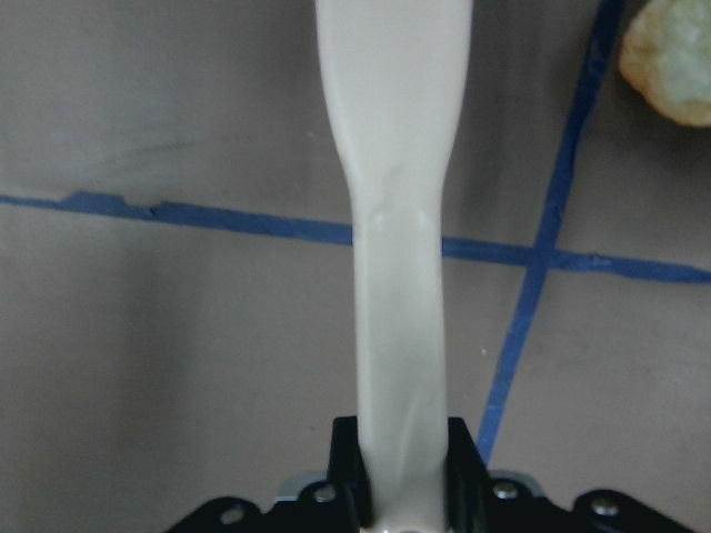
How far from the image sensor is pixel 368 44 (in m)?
0.128

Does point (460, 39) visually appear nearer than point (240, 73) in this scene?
Yes

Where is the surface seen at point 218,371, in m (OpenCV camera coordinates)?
(-0.070, 0.052, 0.259)

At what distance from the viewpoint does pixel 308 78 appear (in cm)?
21.3

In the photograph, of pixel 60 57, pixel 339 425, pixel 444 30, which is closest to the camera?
pixel 444 30

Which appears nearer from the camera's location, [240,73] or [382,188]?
[382,188]

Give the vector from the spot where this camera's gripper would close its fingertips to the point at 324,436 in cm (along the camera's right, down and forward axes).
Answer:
(-3.0, 3.2, 11.4)

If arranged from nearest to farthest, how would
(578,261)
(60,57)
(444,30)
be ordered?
(444,30), (60,57), (578,261)

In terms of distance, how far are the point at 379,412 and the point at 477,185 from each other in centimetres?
13.1

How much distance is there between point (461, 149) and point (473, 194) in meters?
0.021

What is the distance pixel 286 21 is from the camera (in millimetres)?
206

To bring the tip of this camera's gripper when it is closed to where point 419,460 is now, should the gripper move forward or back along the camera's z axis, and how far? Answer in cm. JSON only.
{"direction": "back", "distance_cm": 2.7}

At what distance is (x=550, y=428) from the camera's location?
27.5 centimetres

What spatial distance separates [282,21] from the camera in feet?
0.675

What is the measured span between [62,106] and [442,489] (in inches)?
8.20

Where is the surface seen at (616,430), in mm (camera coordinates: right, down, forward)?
(139, 87, 277)

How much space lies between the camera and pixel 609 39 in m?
0.210

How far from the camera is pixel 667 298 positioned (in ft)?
0.823

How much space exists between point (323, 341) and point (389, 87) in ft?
0.496

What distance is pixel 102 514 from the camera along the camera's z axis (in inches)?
11.34

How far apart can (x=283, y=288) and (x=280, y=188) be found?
0.048 meters

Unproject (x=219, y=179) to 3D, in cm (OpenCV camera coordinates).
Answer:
(-6.1, -3.9, 22.6)

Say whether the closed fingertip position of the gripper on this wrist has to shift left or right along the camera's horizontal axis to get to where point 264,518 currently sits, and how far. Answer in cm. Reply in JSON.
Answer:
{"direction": "left", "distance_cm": 3.3}

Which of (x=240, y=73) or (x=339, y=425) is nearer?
(x=339, y=425)

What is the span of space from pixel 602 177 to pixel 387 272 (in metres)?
0.146

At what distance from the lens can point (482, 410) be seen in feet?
0.887

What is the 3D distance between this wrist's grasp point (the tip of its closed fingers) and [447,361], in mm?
105
